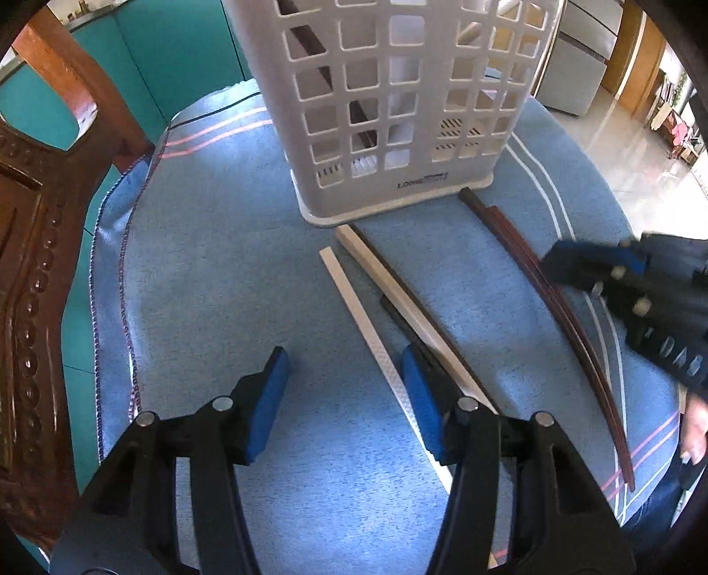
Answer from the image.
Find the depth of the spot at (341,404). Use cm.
11.8 centimeters
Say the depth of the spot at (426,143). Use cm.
11.6 centimeters
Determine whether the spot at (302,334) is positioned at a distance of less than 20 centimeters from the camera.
Yes
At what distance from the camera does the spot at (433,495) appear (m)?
0.096 meters
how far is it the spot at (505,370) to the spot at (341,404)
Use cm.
8.3 centimeters
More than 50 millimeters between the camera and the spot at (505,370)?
Yes
